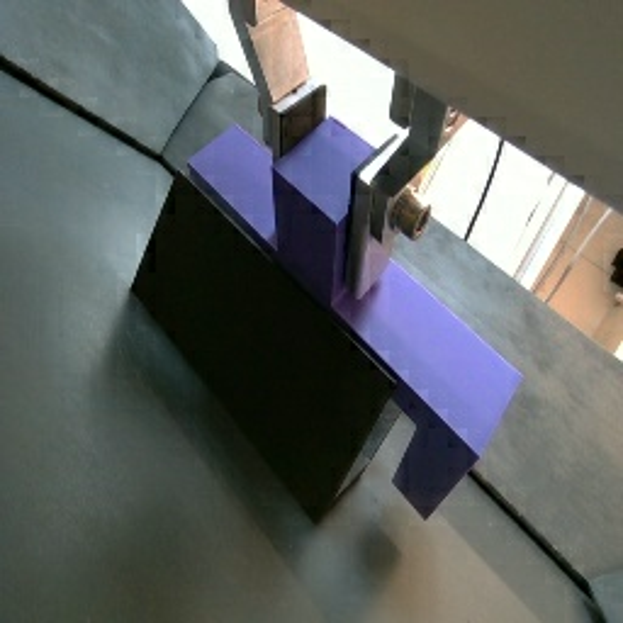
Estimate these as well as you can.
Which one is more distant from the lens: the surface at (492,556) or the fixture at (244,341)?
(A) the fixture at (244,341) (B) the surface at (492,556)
B
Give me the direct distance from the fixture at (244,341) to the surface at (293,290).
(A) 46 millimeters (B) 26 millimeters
B
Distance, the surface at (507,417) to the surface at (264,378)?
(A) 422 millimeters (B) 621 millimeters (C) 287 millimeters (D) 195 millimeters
C
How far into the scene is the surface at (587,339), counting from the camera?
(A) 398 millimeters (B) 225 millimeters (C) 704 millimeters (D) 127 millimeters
A
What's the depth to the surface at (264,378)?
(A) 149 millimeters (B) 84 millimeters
A
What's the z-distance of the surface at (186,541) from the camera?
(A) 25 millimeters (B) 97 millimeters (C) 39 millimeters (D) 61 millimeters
B
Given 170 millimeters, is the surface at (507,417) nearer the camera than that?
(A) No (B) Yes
A
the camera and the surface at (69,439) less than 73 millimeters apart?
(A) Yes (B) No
B
